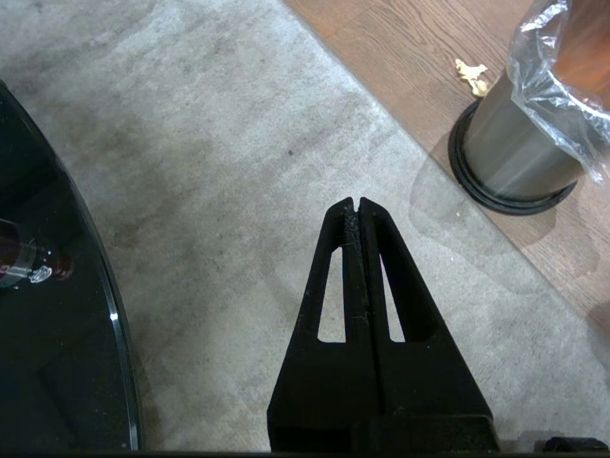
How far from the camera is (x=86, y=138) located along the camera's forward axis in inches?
32.05

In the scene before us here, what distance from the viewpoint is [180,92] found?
2.713 ft

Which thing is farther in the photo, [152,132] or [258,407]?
[152,132]

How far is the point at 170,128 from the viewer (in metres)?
0.808

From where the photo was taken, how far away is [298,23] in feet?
2.796

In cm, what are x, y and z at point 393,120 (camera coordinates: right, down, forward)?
(16.7, -20.2, 78.5)

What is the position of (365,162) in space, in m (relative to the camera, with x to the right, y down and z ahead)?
(0.111, -0.121, 0.767)

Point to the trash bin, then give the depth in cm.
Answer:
(514, 158), 61.2 cm

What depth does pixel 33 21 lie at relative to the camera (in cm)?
89.3

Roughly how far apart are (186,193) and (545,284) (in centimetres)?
64.4

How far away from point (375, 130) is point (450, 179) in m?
0.164

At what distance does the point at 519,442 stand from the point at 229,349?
18.68 inches

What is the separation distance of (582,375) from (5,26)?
127.3cm

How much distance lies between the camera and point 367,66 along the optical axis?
0.820m

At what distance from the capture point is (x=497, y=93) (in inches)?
23.27

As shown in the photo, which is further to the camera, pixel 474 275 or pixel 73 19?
pixel 73 19

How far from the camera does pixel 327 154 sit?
0.774 m

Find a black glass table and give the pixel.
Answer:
(19,358)
